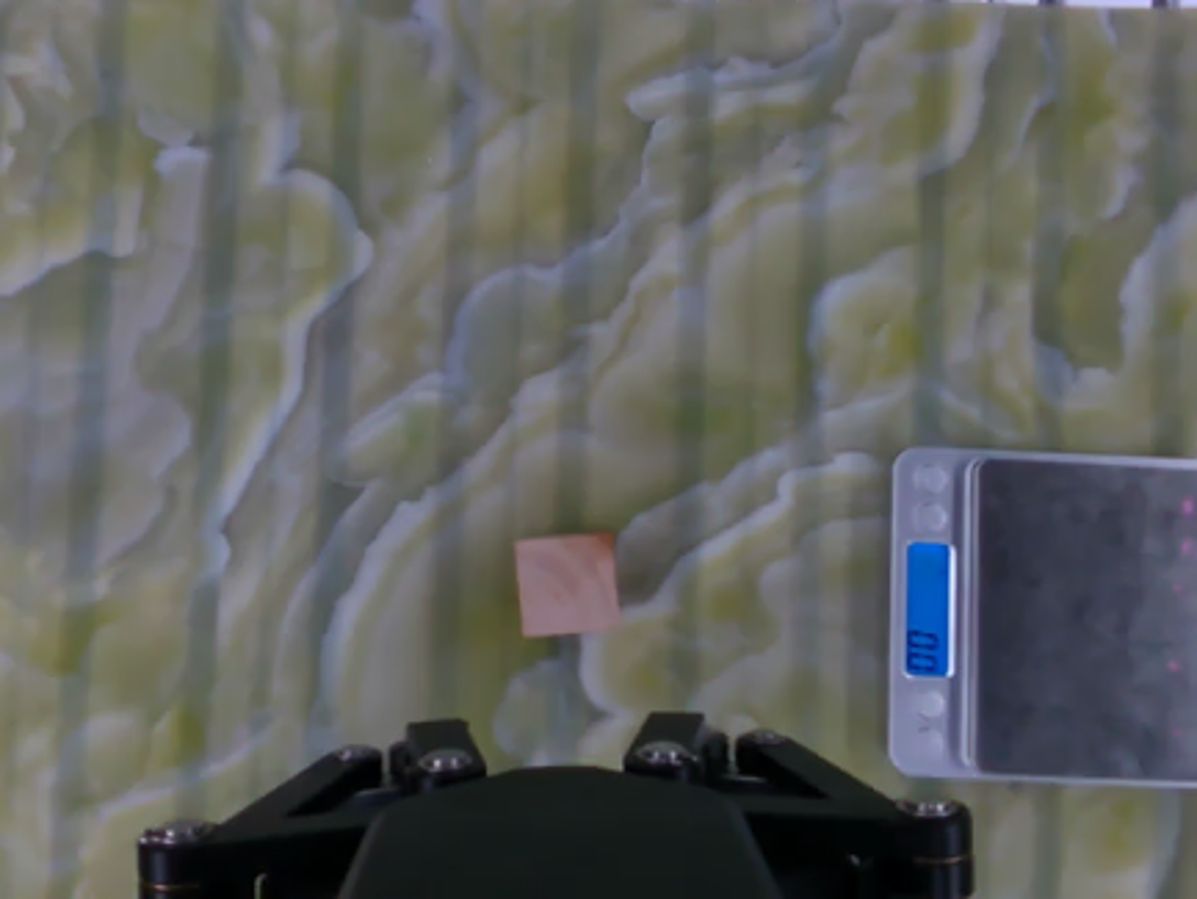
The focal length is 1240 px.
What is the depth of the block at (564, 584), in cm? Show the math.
Actual size ≈ 2.9 cm
Edges: (520, 589), (614, 580)
Apparent size = √((614 − 520)² + (589 − 580)²) = 94 px
Depth = focal length × actual size ÷ apparent size = 1240 × 2.9 ÷ 94 = 38.3 cm
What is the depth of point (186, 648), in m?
0.41
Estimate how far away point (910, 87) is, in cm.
43.2
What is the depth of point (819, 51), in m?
0.43
